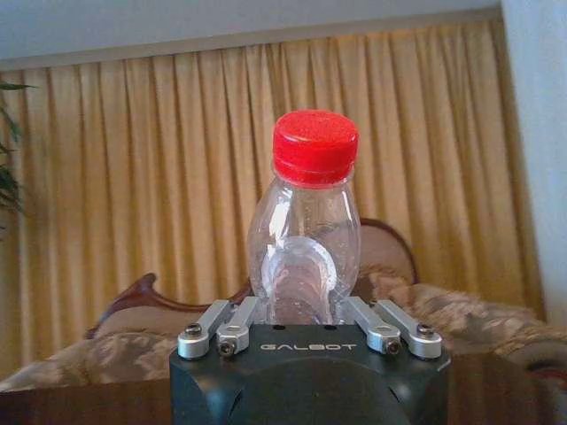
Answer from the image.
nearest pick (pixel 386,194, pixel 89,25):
Pixel 89,25.
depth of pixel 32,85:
239 centimetres.
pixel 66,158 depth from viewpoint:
237 centimetres.
